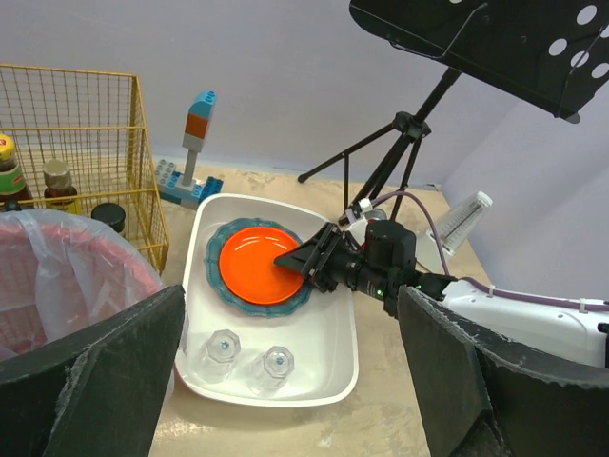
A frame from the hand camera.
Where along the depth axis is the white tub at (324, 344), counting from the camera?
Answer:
64.4 centimeters
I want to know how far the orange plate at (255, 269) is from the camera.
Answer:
65.1 centimeters
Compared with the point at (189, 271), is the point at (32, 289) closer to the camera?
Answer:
yes
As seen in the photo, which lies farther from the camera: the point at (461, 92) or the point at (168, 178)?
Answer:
the point at (461, 92)
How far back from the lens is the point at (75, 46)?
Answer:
58.3 centimeters
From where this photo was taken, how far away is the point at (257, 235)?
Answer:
68.8 centimeters
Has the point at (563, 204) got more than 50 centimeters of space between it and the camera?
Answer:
yes
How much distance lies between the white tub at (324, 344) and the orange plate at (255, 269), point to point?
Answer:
17.6 centimeters
